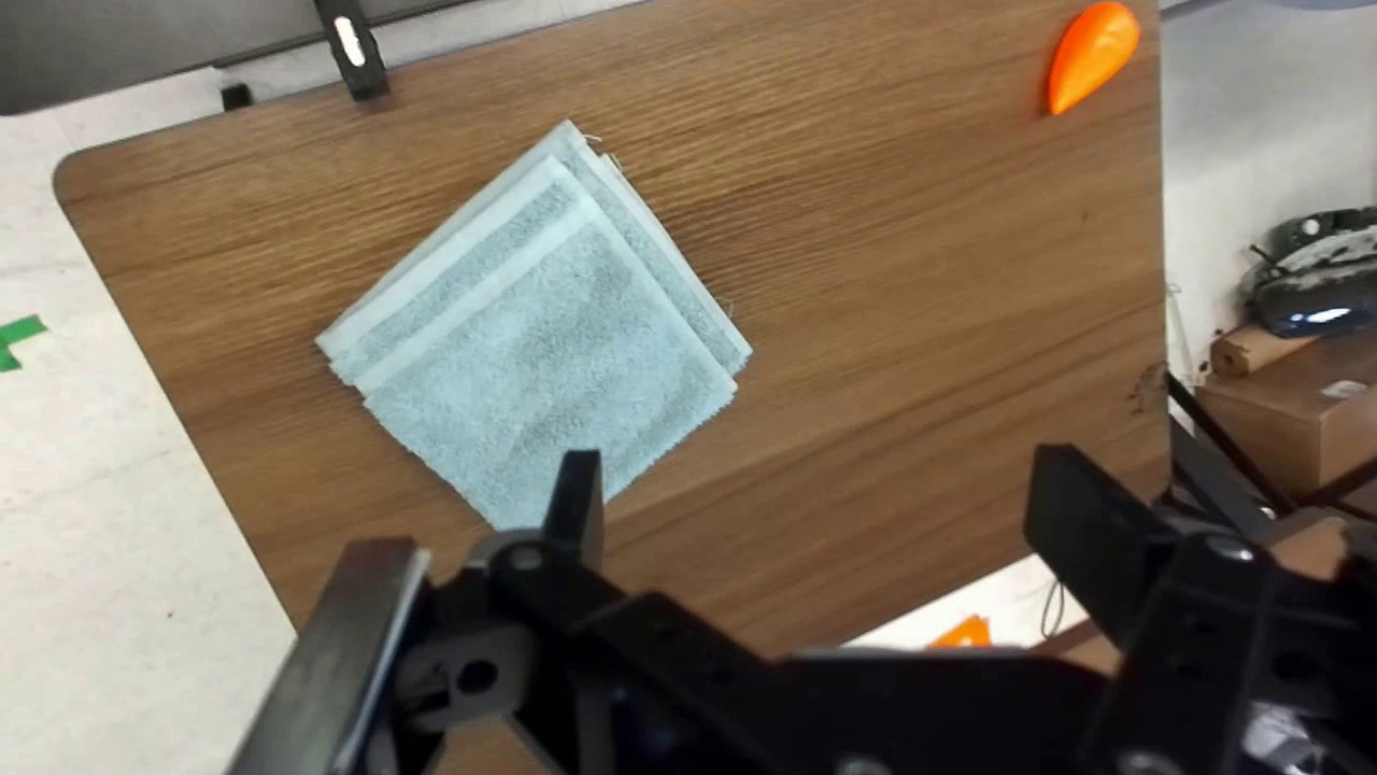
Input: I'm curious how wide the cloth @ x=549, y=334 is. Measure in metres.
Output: About 0.18 metres across.
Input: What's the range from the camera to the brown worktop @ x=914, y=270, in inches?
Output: Approximately 20 inches.
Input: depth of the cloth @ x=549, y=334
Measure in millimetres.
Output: I'd estimate 436 millimetres.
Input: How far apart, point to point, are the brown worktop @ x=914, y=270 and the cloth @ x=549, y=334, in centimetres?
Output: I get 23 centimetres.
